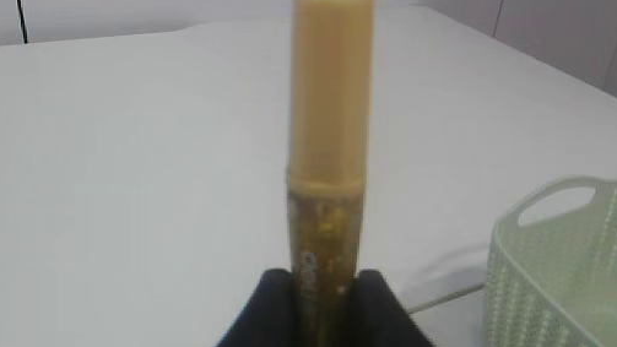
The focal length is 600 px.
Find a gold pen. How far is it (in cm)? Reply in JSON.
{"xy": [333, 17], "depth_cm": 8.5}
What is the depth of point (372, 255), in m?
0.45
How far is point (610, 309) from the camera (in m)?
0.41
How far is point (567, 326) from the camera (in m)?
0.28
